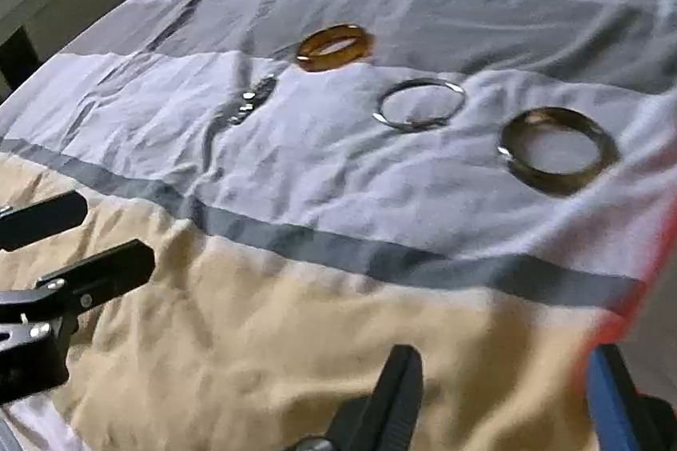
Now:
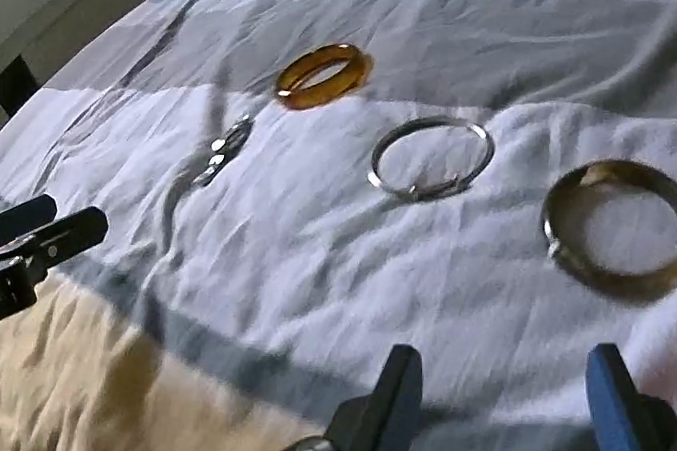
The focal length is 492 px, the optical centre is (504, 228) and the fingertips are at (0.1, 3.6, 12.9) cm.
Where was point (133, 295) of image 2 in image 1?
[178, 200]
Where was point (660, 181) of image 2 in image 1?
[584, 121]
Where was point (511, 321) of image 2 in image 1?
[473, 201]
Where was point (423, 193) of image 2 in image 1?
[415, 126]
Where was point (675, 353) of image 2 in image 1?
[585, 219]
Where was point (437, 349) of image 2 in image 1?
[421, 216]
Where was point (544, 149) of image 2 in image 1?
[503, 100]
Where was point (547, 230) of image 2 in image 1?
[501, 149]
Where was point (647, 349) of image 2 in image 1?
[567, 217]
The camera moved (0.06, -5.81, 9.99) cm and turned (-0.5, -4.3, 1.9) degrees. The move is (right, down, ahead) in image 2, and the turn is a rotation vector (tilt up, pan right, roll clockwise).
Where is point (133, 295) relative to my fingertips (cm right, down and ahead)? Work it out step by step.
In image 1: (178, 200)
Lens distortion: too large to triangulate
Depth by eye ≈ 23.6 cm
Right of the camera ≈ -22.8 cm
Down from the camera ≈ 4.1 cm
From the fingertips = (right, down, depth) − fingertips = (-22.8, 4.1, 23.6) − (0.1, 3.6, 12.9) = (-22.9, 0.5, 10.7) cm
If I closed now, would that point be between the fingertips? no
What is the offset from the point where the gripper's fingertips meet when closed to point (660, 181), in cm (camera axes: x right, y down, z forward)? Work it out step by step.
In image 1: (584, 121)
Lens distortion: small
Without the rotation = (584, 121) rotated by (0.5, 4.3, -1.9) degrees = (619, 112)
Shift in y = 112 − 181 = -69 px
Pixels from centre = 112 − 228 = -116 px
Depth = (focal length × move down − pixels from centre × move ahead) ÷ shift = (492 × (-5.81) − (-116) × 9.99) ÷ (-69) = (-2858.52 − (-1158.84)) ÷ (-69) = -1699.68 ÷ (-69) = 24.6 cm
Right of the camera ≈ 8.1 cm
Down from the camera ≈ -2.4 cm
From the fingertips = (right, down, depth) − fingertips = (8.1, -2.4, 24.6) − (0.1, 3.6, 12.9) = (8.0, -6.0, 11.7) cm
If I closed now, would that point be between the fingertips? no
